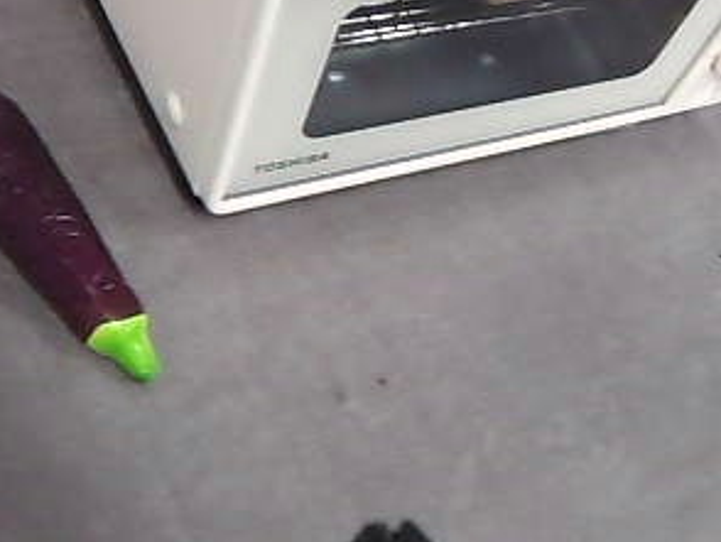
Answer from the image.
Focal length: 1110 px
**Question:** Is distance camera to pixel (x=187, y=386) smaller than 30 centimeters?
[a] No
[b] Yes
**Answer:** [a]

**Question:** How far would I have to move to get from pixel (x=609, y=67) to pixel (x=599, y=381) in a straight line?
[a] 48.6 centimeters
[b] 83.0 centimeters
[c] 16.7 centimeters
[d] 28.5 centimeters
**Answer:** [c]

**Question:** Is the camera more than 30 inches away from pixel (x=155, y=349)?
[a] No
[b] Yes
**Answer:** [a]

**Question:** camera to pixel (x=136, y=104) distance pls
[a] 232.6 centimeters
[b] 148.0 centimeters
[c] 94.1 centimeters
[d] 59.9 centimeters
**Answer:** [d]

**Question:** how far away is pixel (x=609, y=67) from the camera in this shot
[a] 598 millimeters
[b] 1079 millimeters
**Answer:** [a]

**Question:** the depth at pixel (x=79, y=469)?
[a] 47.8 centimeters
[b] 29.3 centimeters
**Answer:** [a]

